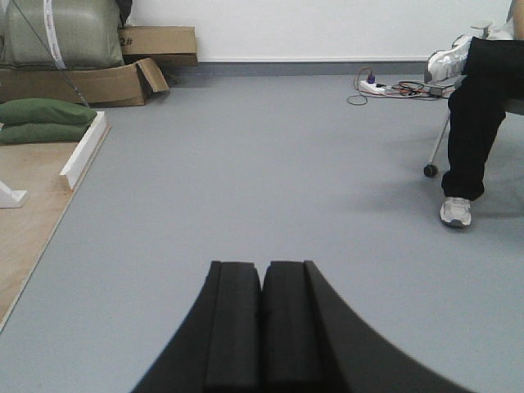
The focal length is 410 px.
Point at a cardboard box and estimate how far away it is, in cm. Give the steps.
Pixel: (169, 45)
Opposite edges: (158, 26), (158, 63)
Apparent size = 63 - 26 = 37 px
Actual size ~ 23.7 cm
Depth = focal length * actual size / apparent size = 410 * 23.7 / 37 = 262.6 cm
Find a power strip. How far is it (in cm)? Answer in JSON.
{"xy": [368, 88], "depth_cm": 283.6}
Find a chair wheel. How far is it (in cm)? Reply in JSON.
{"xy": [430, 169], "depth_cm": 189.1}
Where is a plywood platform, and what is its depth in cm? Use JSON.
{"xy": [31, 167], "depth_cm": 188.2}
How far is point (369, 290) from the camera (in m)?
1.315
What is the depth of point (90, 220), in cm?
159.0
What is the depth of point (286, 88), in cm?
286.4
